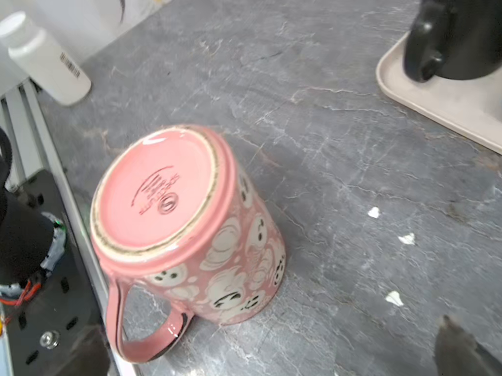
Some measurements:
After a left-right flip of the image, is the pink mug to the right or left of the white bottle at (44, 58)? left
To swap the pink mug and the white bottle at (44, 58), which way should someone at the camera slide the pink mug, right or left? left
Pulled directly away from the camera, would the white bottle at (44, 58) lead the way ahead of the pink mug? yes
